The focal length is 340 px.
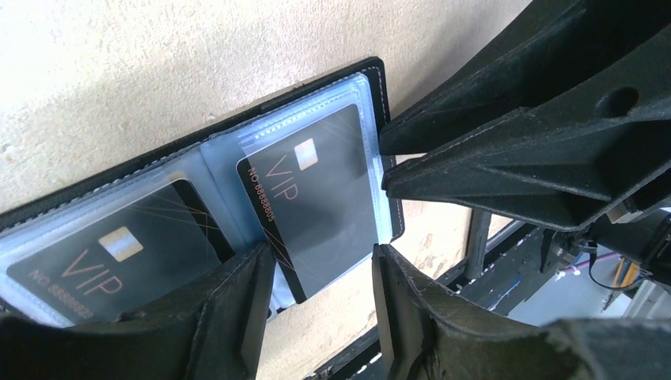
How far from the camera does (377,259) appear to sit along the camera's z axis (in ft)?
0.439

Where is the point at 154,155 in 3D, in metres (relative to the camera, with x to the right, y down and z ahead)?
(-0.060, -0.012, 0.110)

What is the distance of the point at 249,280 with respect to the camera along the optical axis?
0.108 metres

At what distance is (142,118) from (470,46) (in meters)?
0.155

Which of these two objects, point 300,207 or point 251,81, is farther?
point 300,207

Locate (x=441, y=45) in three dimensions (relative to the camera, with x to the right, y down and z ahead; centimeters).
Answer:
(4.8, -7.1, 16.3)

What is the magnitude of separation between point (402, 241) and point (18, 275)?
178 mm

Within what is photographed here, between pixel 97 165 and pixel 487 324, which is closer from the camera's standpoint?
pixel 487 324

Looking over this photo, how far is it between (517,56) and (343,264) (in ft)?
0.396

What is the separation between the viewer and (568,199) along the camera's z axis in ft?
0.452

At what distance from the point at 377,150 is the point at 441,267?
0.479 feet

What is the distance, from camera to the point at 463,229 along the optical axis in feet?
0.845

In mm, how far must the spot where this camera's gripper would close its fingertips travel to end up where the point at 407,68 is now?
91

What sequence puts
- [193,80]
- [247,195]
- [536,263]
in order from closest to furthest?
[193,80]
[247,195]
[536,263]

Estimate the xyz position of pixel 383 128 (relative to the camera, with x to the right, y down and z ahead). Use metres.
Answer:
(0.019, -0.029, 0.153)

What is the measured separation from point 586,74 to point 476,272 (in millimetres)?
194

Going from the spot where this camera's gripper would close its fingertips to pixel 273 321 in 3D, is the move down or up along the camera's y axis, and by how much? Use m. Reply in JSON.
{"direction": "down", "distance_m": 0.044}

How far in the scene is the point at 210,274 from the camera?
0.100m

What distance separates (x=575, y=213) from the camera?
0.443 ft

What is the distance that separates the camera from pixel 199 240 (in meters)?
0.125

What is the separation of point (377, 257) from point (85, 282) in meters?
0.099

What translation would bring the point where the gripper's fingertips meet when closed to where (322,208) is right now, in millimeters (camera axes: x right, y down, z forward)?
(0, -17, 5)

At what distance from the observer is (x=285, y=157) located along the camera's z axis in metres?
0.132

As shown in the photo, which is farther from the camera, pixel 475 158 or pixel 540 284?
pixel 540 284

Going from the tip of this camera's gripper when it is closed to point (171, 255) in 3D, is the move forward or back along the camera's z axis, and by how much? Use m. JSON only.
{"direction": "back", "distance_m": 0.027}

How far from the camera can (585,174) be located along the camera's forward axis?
12.1 cm

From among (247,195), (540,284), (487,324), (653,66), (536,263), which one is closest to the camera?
(487,324)
